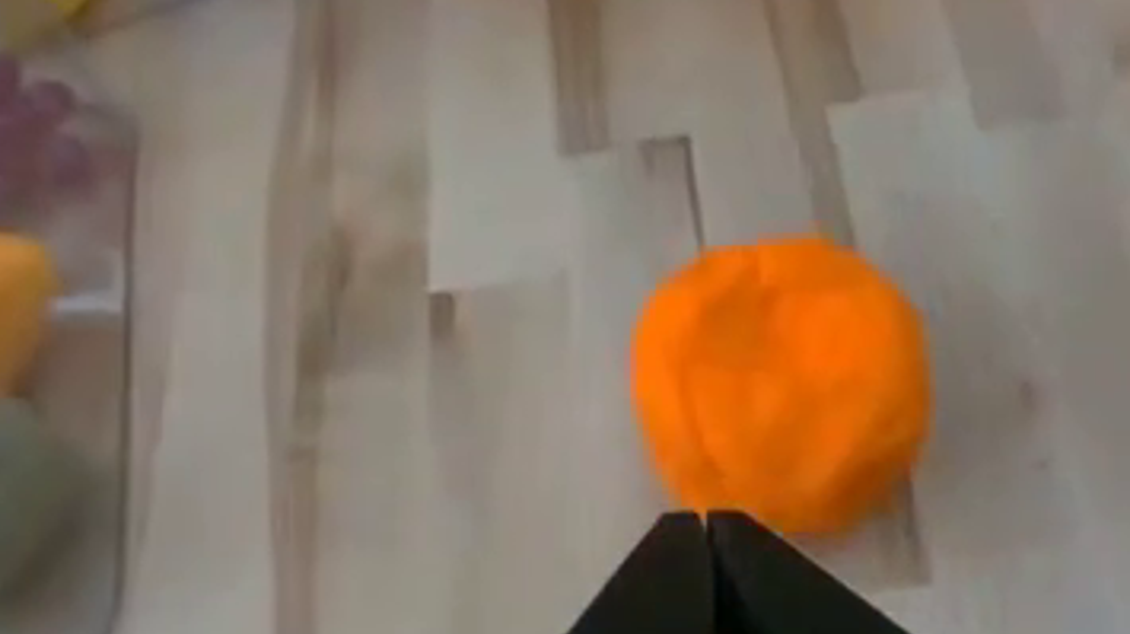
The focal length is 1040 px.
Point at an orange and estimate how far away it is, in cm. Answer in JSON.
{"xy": [781, 383], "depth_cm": 22.9}
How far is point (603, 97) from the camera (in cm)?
34.8
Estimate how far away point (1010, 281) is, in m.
0.29
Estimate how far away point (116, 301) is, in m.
0.35
